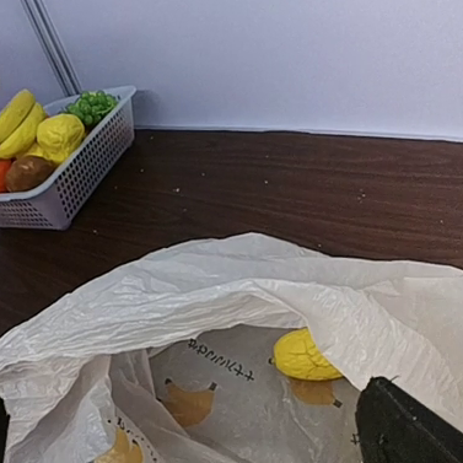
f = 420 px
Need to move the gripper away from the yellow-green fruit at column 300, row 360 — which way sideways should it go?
left
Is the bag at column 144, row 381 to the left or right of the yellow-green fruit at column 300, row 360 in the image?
left
